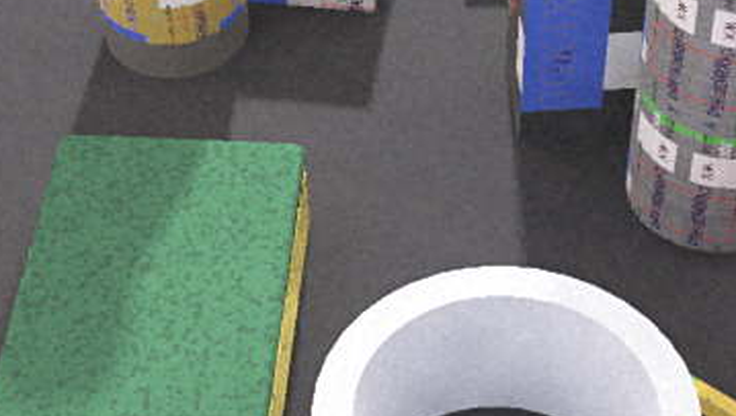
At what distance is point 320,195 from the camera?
0.572 m

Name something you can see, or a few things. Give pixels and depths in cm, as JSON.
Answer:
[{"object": "sponge", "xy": [152, 333], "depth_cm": 49.3}]

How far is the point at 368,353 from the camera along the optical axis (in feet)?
1.535

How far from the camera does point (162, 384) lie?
48.1 cm

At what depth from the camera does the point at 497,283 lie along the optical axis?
0.483m

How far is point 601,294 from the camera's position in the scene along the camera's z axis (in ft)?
1.574
